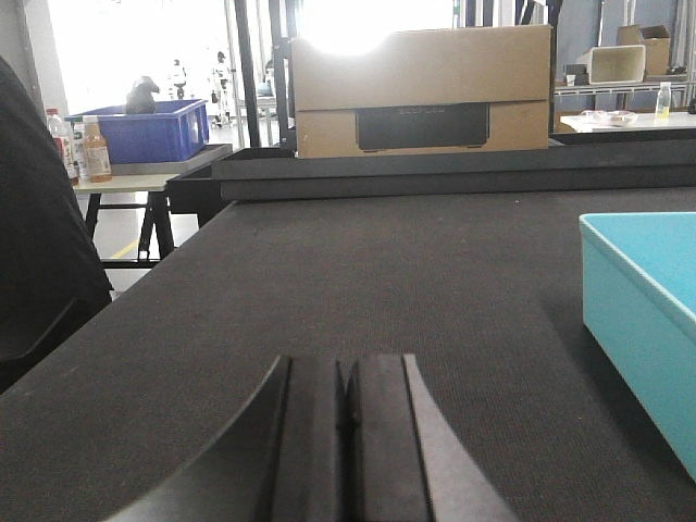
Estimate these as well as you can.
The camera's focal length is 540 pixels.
How much larger is the depth of the dark navy bin at <147, 131> than that of the point at <53, 164>? -> 30.1 cm
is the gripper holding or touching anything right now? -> no, the gripper looks closed and isn't holding anything.
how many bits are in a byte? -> eight bits
how far between the dark navy bin at <147, 131> and the cardboard box at <425, 91> -> 65.3 cm
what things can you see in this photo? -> there's a dark tabletop, cardboard boxes, a couple of plastic bins, some bottles and a gripper.
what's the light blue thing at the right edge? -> it's a light blue open bin or box sitting on the dark table.
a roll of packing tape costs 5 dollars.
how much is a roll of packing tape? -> a roll of packing tape costs 5 dollars.
What's the straight distance from the point at <646, 232> over to the point at <395, 189>? -> 54.2 cm
How far into the scene is the point at <576, 482>, counting from the camera? -> 29.6 cm
